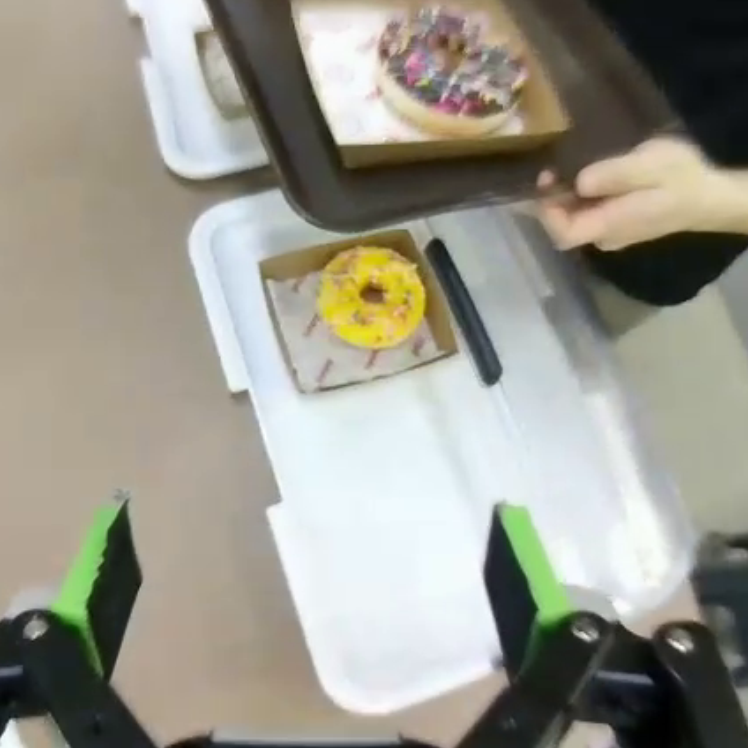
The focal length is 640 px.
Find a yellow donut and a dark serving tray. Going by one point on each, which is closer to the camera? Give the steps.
Yellow donut: at (373, 293), depth: about 55.4 cm
Dark serving tray: at (616, 106), depth: about 40.6 cm
Depths: 40.6 < 55.4
Answer: dark serving tray
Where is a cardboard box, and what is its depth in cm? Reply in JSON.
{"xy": [341, 23], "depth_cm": 38.3}
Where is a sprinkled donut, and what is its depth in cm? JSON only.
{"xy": [456, 82], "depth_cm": 35.5}
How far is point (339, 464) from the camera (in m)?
0.514
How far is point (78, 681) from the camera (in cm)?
7.8
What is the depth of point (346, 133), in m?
0.343
